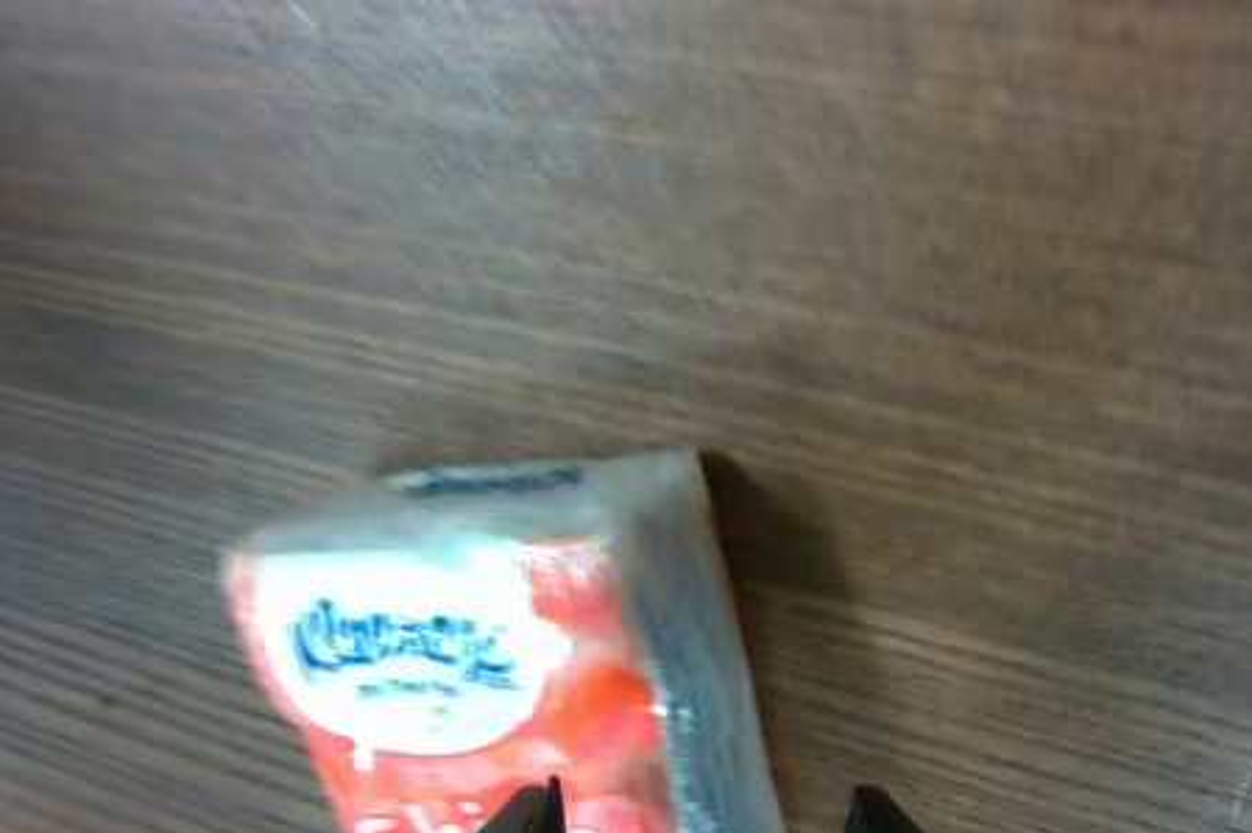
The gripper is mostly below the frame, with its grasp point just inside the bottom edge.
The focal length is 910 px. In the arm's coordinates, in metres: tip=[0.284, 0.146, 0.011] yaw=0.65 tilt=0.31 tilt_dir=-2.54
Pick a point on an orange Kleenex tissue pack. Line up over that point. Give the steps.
Orange Kleenex tissue pack: pixel (483, 614)
Where the gripper would land: (718, 790)
Gap right in the picture ≈ -0.025 m
Gap up in the picture ≈ 0.020 m
Picture right, in the arm's axes = (cos(yaw), sin(yaw)) = (cos(0.65), sin(0.65)) = (0.796, 0.605)
Picture up, in the arm's axes = (-sin(yaw), cos(yaw)) = (-0.605, 0.796)
Move = gap right × picture right + gap up × picture up = -0.025 × (0.796, 0.605) + 0.020 × (-0.605, 0.796) = (-0.032, 0.001) m
Goal = tip + move = (0.284, 0.146) + (-0.032, 0.001) = (0.252, 0.147) m
Distance to move = √((-0.032)² + 0.001²) = 0.032 m
Lined up before moving (within 0.02 m)? 0.032 ≥ 0.02, so no
